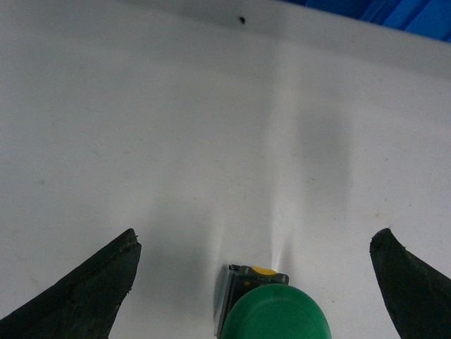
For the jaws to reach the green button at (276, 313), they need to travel 1 cm to the right, 1 cm down and 2 cm back.
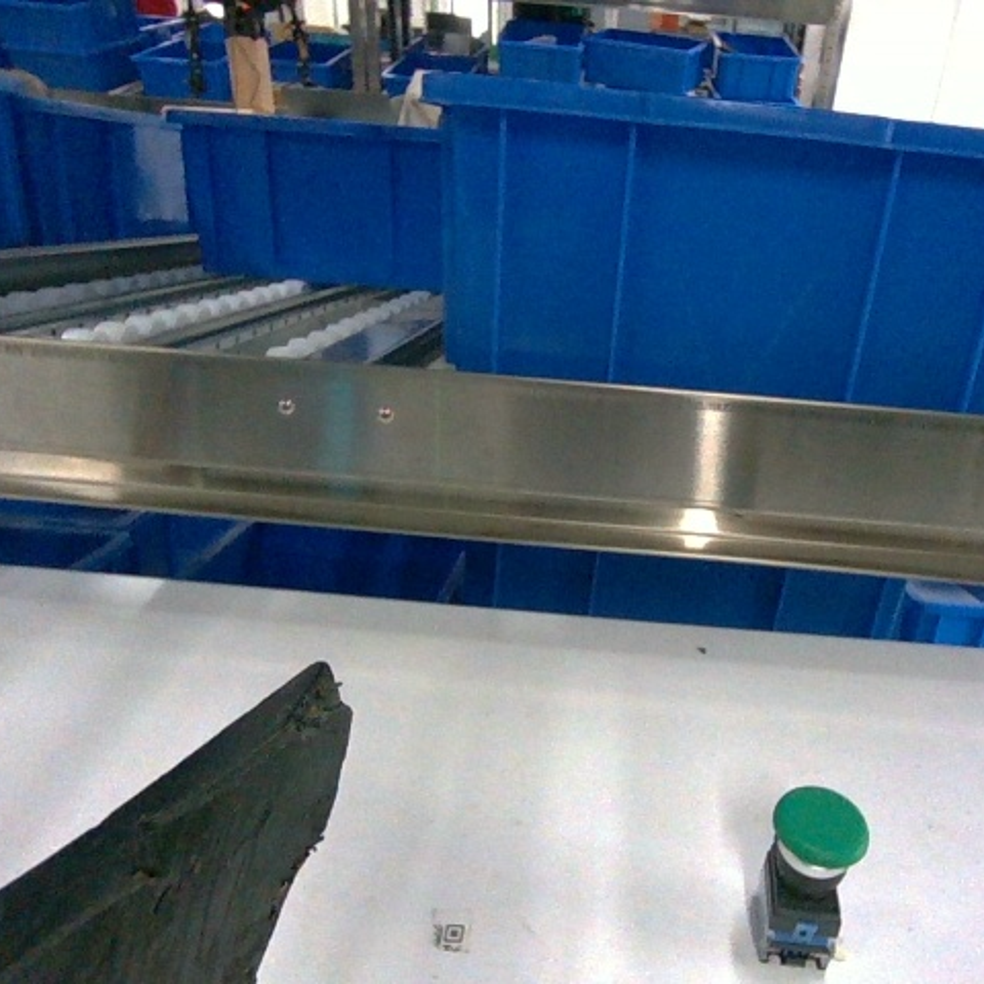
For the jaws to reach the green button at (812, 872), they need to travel 7 cm to the right, 21 cm down and 13 cm forward.
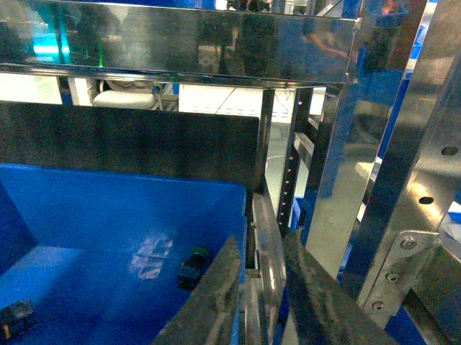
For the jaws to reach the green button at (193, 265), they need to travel 9 cm to the left, 32 cm down and 28 cm forward.
